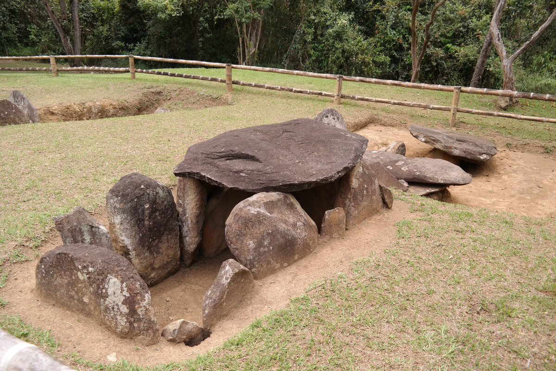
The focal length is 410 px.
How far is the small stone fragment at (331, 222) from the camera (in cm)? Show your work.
Edges: (336, 207), (336, 238)
Real size ≈ 31.7 cm
Apparent size = 238 − 207 = 31 px
Depth = focal length × real size ÷ apparent size = 410 × 31.7 ÷ 31 = 419.3 cm
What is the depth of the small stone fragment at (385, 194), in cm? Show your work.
Edges: (383, 184), (389, 208)
Real size ≈ 30.5 cm
Apparent size = √((389 − 383)² + (208 − 184)²) = 25 px
Depth = focal length × real size ÷ apparent size = 410 × 30.5 ÷ 25 = 500.2 cm
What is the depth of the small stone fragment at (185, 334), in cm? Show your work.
Edges: (163, 329), (203, 338)
Real size ≈ 32.8 cm
Apparent size = √((203 − 163)² + (338 − 329)²) = 41 px
Depth = focal length × real size ÷ apparent size = 410 × 32.8 ÷ 41 = 328.0 cm
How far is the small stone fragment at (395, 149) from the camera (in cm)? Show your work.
Edges: (385, 148), (405, 148)
Real size ≈ 37.0 cm
Apparent size = 405 − 385 = 20 px
Depth = focal length × real size ÷ apparent size = 410 × 37.0 ÷ 20 = 758.5 cm
